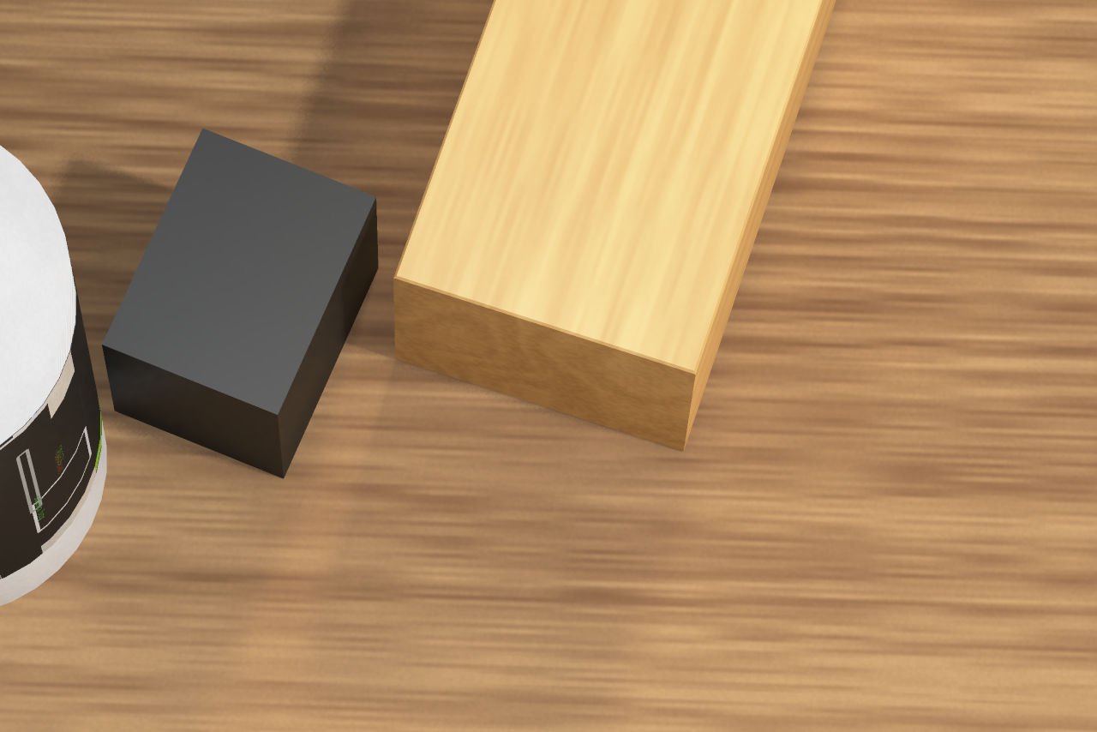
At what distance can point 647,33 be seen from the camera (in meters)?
0.843

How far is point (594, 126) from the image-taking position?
32.99 inches

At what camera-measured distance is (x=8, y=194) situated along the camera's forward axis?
2.515 ft

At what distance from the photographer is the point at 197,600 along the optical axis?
85.5 cm

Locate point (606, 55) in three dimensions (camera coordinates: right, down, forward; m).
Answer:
(0.010, -0.052, 0.842)

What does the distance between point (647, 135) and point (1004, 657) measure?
107mm

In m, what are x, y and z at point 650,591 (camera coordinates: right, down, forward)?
(0.017, 0.038, 0.857)

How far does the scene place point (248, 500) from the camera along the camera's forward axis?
2.823 ft

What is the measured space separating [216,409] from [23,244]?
8.3cm

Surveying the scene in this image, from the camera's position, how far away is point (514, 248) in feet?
2.726

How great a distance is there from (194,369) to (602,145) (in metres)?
0.077

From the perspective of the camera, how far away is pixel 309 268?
32.93 inches

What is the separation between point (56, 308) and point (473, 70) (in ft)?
0.334

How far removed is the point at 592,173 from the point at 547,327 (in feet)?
0.091

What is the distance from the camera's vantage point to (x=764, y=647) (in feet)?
2.803

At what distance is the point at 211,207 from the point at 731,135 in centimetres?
8.7

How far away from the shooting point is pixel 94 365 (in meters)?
0.868

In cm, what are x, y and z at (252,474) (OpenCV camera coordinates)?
(-5.0, 1.8, 86.2)

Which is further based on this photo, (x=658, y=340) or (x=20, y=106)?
(x=20, y=106)
